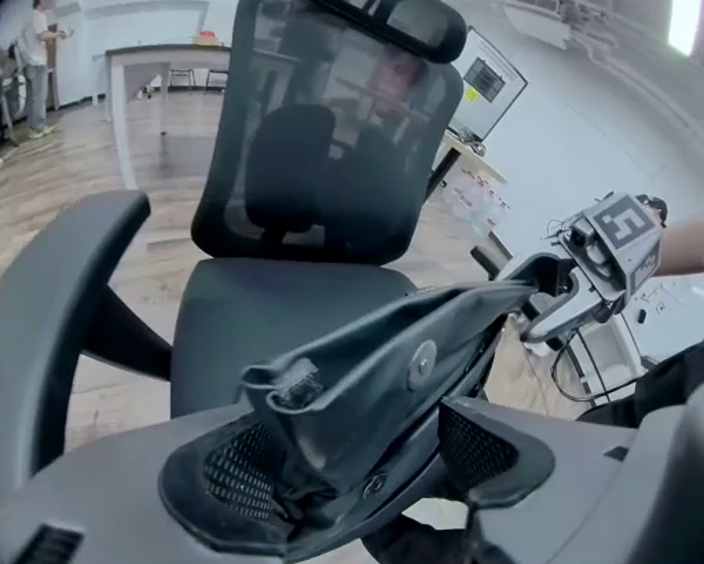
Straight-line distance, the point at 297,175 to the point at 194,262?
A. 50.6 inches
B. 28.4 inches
B. 28.4 inches

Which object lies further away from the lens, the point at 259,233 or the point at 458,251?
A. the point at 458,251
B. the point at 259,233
A. the point at 458,251

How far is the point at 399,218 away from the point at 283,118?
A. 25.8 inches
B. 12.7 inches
B. 12.7 inches

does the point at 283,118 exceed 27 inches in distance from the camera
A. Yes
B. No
B. No

